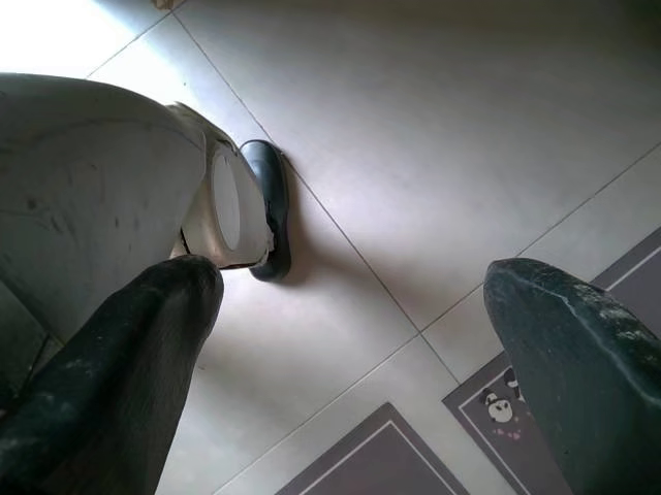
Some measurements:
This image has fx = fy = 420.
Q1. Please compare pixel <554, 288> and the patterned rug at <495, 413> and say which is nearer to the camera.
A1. pixel <554, 288>

